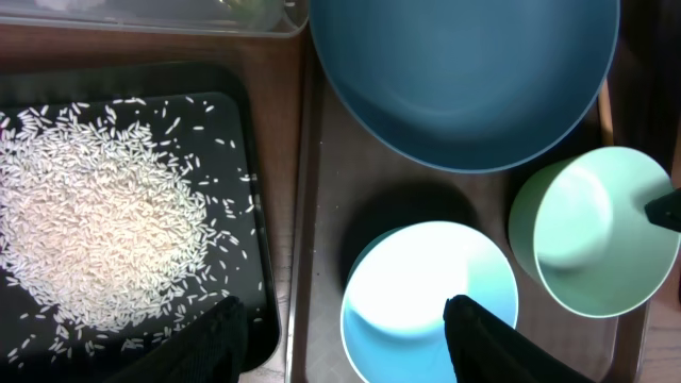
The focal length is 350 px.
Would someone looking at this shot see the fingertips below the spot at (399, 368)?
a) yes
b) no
b

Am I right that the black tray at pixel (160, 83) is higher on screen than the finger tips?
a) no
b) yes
b

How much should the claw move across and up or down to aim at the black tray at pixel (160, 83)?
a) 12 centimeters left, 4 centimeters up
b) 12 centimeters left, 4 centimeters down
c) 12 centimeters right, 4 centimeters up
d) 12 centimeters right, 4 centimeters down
a

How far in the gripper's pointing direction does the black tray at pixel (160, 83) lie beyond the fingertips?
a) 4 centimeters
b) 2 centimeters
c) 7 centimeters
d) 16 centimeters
d

